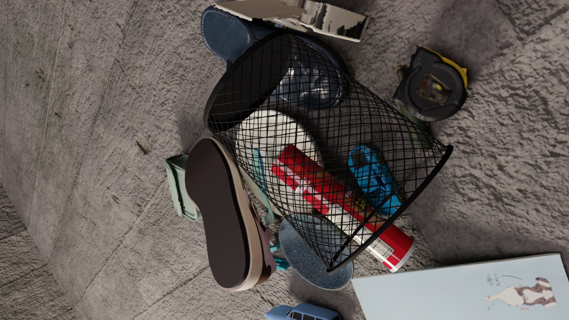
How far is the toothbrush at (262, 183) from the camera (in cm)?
66.8
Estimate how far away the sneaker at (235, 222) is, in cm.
73.7
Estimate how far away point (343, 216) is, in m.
0.531
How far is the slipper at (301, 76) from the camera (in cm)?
57.1
